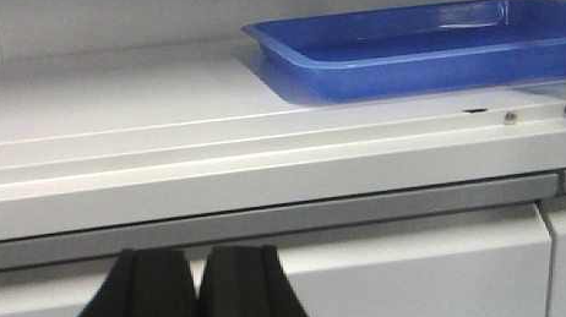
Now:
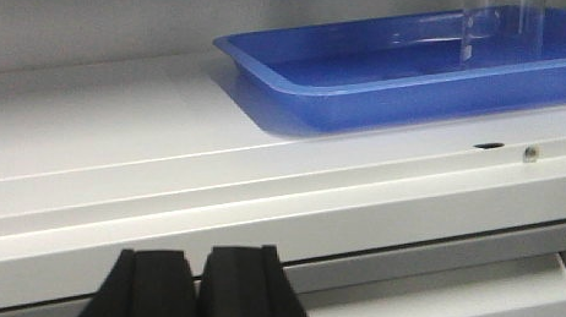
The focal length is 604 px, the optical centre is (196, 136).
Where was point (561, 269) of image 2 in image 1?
[537, 216]
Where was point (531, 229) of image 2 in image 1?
[507, 179]
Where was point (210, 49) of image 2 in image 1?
[239, 36]
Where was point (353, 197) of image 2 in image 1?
[356, 150]
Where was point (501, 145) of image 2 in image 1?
[486, 110]
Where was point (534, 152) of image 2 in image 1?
[514, 116]
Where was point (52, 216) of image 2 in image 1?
[111, 160]
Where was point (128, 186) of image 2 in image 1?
[170, 141]
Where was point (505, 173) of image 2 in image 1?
[486, 132]
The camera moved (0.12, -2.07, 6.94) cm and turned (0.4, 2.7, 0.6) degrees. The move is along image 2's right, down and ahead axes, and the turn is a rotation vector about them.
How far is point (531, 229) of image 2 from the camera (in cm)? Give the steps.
Match in image 1: (507, 179)
Lens distortion: small
Without the rotation = (507, 179) rotated by (-0.4, -2.7, -0.6) degrees = (472, 179)
Parallax in x = 472 − 531 = -59 px
Pixels from centre = 472 − 196 = 276 px
Depth = (focal length × move right − pixels from centre × move ahead) ÷ parallax = (604 × 0.12 − 276 × 6.94) ÷ (-59) = (72.48 − 1915.44) ÷ (-59) = -1842.96 ÷ (-59) = 31.2 cm
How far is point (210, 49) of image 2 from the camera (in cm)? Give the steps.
Match in image 1: (239, 36)
Lens distortion: small
Without the rotation = (239, 36) rotated by (-0.4, -2.7, -0.6) degrees = (209, 40)
Parallax in y = 40 − 49 = -9 px, too small to triangulate
Depth by eye ≈ 72.2 cm
